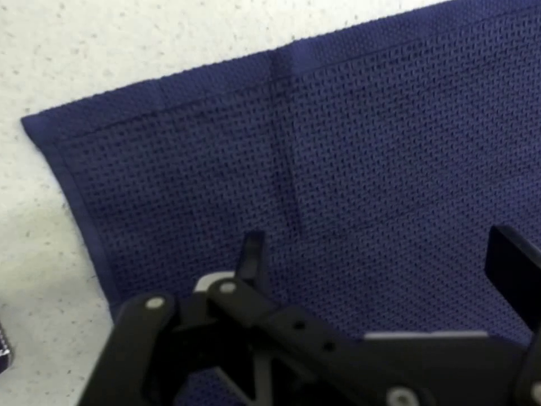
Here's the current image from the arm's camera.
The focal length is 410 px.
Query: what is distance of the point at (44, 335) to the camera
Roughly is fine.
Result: 24 cm
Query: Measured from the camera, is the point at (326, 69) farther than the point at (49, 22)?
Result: yes
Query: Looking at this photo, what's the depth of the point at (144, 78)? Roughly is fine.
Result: 21 cm
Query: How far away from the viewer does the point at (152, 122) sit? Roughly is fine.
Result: 22 cm
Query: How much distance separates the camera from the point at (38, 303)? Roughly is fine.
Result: 23 cm
